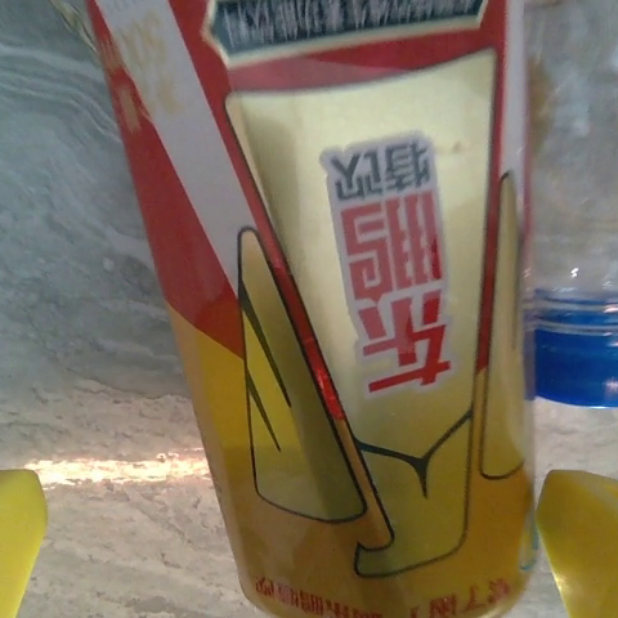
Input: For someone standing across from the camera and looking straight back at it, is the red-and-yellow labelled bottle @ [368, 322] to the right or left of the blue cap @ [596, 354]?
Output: right
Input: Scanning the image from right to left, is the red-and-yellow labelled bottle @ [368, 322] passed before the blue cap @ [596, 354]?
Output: no
